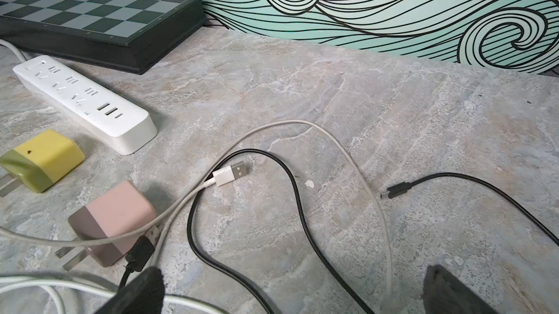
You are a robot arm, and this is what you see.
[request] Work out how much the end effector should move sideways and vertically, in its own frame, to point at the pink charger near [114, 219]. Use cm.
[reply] 12.6 cm to the left; 5.0 cm down.
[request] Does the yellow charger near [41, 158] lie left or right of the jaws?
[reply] Left.
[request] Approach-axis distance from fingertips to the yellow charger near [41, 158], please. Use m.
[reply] 0.132 m.
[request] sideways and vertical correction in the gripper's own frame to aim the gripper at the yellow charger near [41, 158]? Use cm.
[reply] 21.8 cm to the left; 3.6 cm down.
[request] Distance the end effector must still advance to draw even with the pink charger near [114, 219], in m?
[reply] 0.079 m.
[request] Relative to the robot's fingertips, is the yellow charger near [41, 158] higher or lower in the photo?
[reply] Higher.
